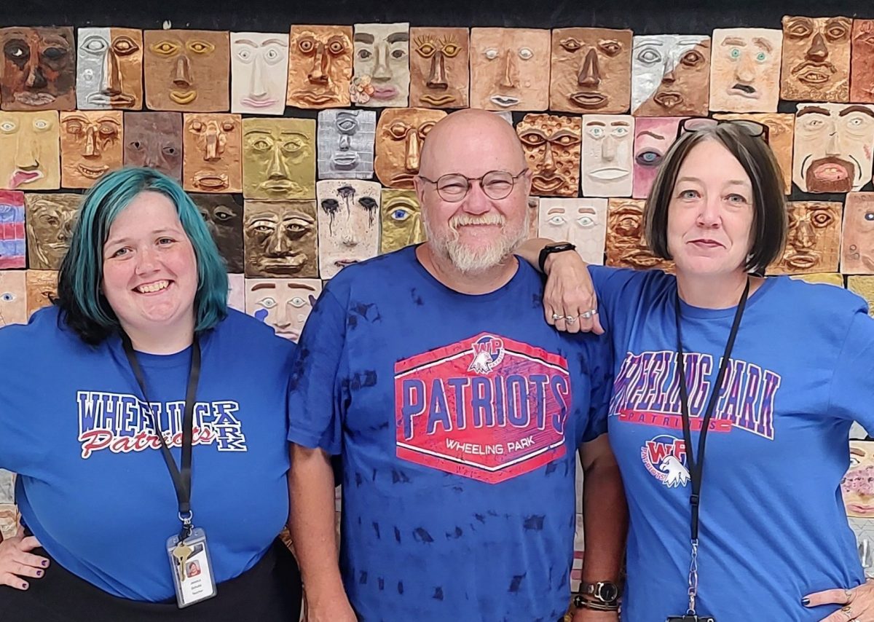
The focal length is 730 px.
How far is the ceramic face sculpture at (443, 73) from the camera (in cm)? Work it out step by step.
Endpoints: (439, 27), (439, 107)
Actual size ≈ 19.9 cm
Size in the image = 107 - 27 = 80 px
Depth = focal length × actual size / size in the image = 730 × 19.9 / 80 = 181.6 cm
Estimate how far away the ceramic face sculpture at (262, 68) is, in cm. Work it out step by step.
Endpoints: (259, 32), (259, 114)
Actual size ≈ 20.3 cm
Size in the image = 114 - 32 = 82 px
Depth = focal length × actual size / size in the image = 730 × 20.3 / 82 = 180.7 cm
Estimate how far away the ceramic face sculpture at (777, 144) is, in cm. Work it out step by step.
Endpoints: (786, 114), (786, 195)
Actual size ≈ 20.0 cm
Size in the image = 195 - 114 = 81 px
Depth = focal length × actual size / size in the image = 730 × 20.0 / 81 = 180.2 cm
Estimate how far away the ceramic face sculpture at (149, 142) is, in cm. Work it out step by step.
Endpoints: (178, 112), (178, 181)
Actual size ≈ 17.2 cm
Size in the image = 181 - 112 = 69 px
Depth = focal length × actual size / size in the image = 730 × 17.2 / 69 = 182.0 cm
